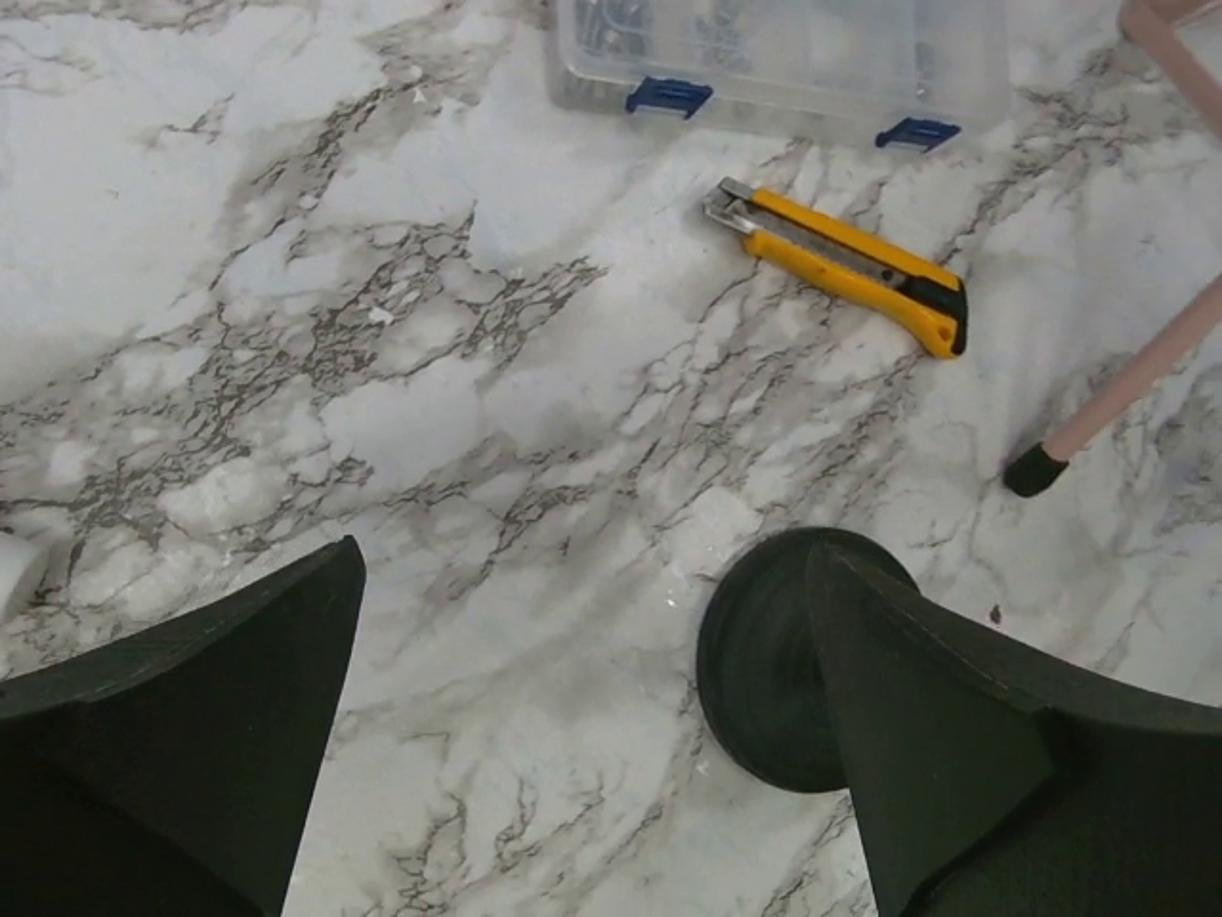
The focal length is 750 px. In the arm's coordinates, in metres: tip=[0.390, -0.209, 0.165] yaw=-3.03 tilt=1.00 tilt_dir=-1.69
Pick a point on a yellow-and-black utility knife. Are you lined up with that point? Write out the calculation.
Yellow-and-black utility knife: pixel (833, 256)
Where the gripper would land if lowered vertically: (472, 547)
Offset right in the picture: about 0.154 m
Offset up in the picture: about 0.126 m
Picture right, in the arm's axes = (cos(yaw), sin(yaw)) = (cos(-3.03), sin(-3.03)) = (-0.994, -0.111)
Picture up, in the arm's axes = (-sin(yaw), cos(yaw)) = (0.111, -0.994)
Move = offset right * picture right + offset up * picture up = 0.154 * (-0.994, -0.111) + 0.126 * (0.111, -0.994) = (-0.139, -0.142) m
Target = tip + move = (0.390, -0.209) + (-0.139, -0.142) = (0.251, -0.351) m
Distance to move = sqrt((-0.139)^2 + (-0.142)^2) = 0.199 m
Lined up (within 0.02 m)? 0.199 >= 0.02, so no
